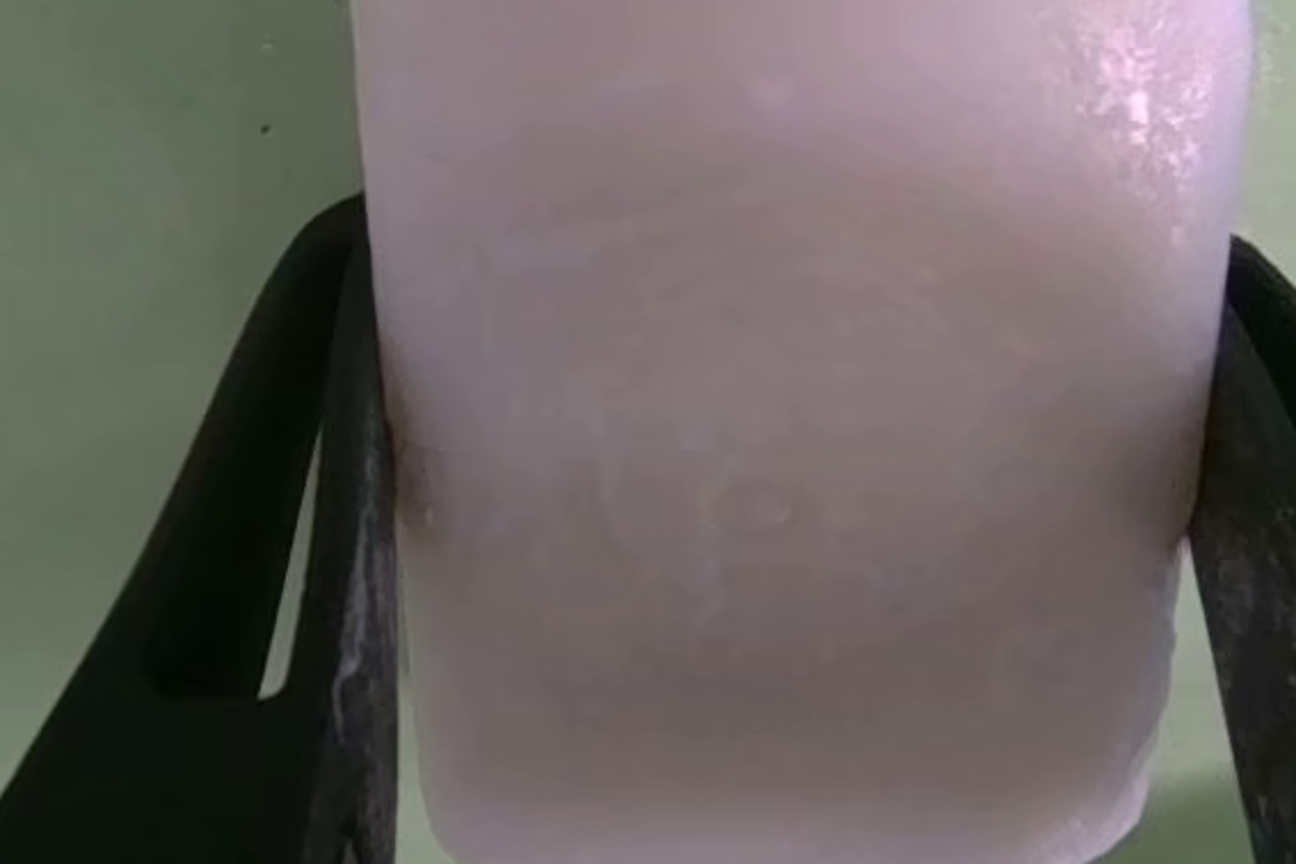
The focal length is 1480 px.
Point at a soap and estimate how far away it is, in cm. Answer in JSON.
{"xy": [810, 42], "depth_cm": 10.0}
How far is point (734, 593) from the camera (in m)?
0.112
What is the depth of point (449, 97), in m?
0.101
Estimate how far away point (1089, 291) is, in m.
0.105
